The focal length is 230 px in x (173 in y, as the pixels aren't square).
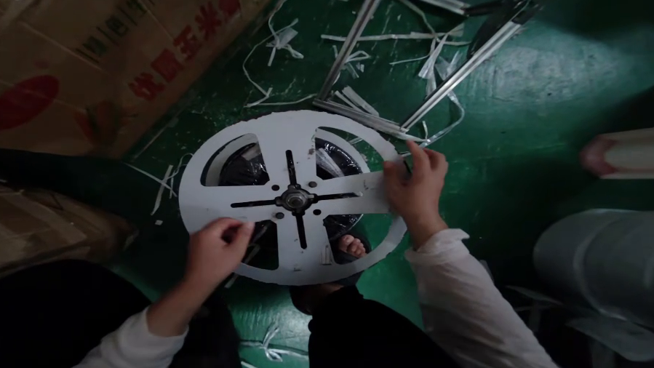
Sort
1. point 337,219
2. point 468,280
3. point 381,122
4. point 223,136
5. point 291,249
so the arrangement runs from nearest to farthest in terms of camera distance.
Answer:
1. point 468,280
2. point 223,136
3. point 291,249
4. point 337,219
5. point 381,122

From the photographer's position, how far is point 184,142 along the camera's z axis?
1.578 ft

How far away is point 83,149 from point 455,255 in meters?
0.582

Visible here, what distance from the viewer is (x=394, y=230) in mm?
398

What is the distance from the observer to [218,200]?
0.347 meters

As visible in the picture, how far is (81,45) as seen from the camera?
0.208m

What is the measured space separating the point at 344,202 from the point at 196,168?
24.7cm

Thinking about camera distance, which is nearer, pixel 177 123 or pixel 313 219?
pixel 313 219

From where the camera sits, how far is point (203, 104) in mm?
479

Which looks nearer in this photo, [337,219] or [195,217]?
[195,217]

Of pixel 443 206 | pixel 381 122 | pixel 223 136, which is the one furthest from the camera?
pixel 443 206

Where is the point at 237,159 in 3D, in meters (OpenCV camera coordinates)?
(-0.171, -0.063, 0.409)

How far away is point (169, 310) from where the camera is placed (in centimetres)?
22.0

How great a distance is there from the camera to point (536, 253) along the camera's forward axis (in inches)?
27.01

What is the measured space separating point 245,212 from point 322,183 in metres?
0.140

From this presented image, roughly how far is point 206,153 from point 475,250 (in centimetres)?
69.4

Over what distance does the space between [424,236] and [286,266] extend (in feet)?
0.718

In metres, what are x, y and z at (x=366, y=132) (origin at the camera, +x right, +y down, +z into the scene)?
(0.059, -0.108, 0.375)

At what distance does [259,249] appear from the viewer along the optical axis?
0.521 metres

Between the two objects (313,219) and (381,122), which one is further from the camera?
(381,122)

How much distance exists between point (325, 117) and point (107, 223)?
1.754ft

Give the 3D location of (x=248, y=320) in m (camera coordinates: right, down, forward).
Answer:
(-0.191, 0.437, 0.534)

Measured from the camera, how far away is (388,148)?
38.1 cm
